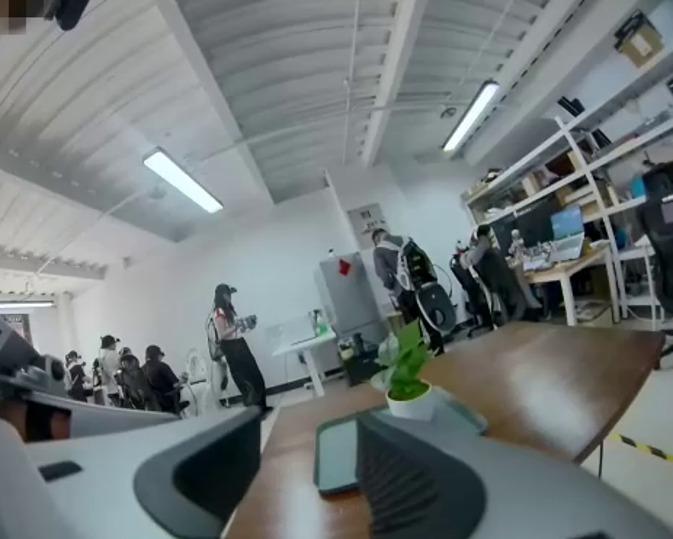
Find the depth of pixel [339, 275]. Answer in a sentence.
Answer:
Pixel [339, 275] is at a depth of 249 cm.
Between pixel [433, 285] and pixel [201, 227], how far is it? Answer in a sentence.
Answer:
The distance of pixel [201, 227] from pixel [433, 285] is about 338 cm.
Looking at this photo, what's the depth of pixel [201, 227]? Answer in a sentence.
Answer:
Pixel [201, 227] sits 315 cm from the camera.
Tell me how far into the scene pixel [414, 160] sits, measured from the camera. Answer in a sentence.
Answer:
The distance between the lens and pixel [414, 160] is 356 cm.
